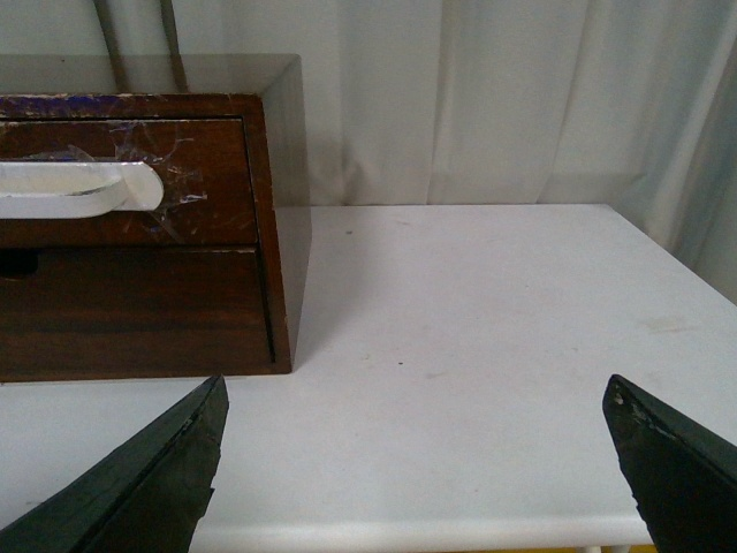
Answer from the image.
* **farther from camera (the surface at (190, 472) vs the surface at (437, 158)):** surface at (437, 158)
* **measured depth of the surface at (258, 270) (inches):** 12.2
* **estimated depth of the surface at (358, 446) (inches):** 12.3
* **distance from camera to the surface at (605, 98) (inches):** 23.2
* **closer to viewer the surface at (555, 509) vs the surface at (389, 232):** surface at (555, 509)
